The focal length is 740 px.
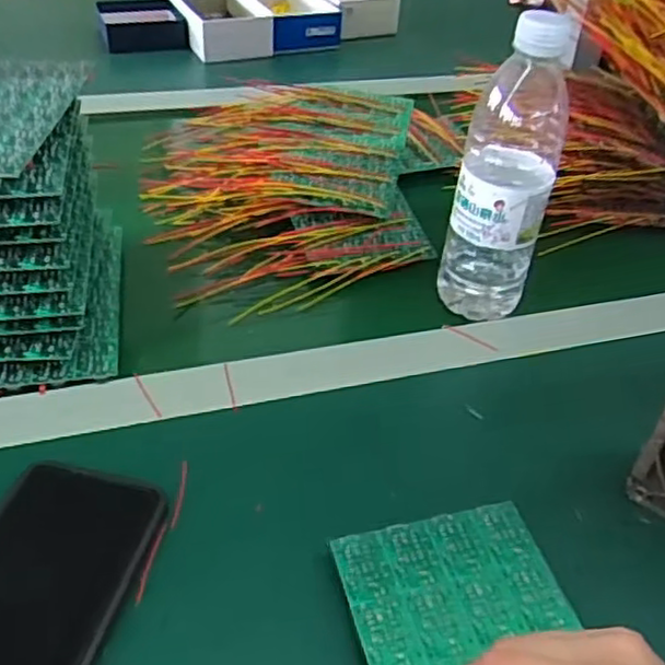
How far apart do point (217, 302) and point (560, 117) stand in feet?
0.888

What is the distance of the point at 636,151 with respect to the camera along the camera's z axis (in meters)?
0.606

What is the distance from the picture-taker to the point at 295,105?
2.267ft

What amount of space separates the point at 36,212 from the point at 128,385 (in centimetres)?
11.8

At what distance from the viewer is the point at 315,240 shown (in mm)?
590

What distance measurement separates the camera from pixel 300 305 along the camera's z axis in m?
0.545

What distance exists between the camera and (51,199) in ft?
1.415

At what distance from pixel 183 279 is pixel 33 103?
160 millimetres

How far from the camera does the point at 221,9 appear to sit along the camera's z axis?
40.67 inches

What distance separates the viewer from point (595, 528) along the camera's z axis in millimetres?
406

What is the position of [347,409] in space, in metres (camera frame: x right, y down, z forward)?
(0.009, 0.048, 0.463)

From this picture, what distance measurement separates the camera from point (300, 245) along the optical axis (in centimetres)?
58.5

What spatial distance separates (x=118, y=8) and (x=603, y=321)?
0.735m

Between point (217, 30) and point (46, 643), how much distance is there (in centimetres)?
74.2

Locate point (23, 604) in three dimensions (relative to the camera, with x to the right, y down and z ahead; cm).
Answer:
(-14.3, 12.6, 35.1)

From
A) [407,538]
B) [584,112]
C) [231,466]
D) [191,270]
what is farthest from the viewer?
[584,112]

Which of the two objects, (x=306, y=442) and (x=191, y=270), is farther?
(x=191, y=270)

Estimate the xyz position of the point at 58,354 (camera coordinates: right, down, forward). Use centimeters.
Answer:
(-16.9, 1.4, 46.2)

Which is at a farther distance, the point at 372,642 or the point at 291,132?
the point at 291,132

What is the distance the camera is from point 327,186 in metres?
0.612

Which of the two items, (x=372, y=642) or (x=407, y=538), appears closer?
(x=372, y=642)

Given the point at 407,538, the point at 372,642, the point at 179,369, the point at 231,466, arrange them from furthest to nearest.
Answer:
the point at 179,369 → the point at 231,466 → the point at 407,538 → the point at 372,642

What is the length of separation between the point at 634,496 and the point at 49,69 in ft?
1.551
